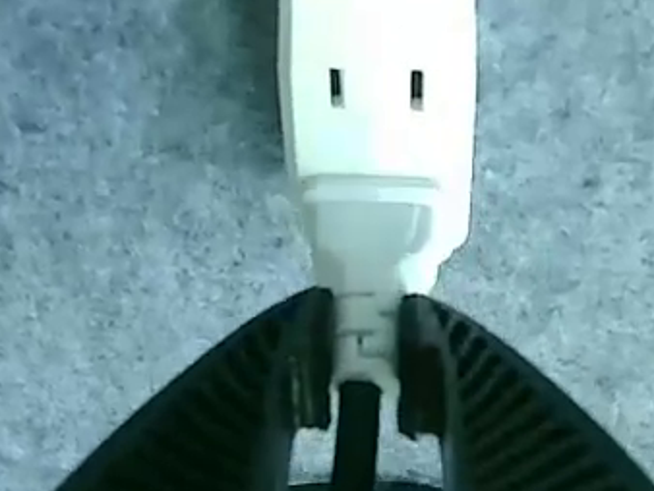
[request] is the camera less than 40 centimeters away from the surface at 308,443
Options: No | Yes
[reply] Yes
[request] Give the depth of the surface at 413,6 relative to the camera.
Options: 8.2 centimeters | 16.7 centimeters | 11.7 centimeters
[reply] 11.7 centimeters
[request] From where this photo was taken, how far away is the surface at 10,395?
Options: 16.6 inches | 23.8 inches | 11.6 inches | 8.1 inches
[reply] 8.1 inches
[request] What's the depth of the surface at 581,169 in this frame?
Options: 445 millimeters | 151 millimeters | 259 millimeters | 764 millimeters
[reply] 151 millimeters
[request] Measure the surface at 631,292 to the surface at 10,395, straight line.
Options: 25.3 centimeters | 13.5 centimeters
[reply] 13.5 centimeters
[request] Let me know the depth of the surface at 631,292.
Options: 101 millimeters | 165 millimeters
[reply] 165 millimeters
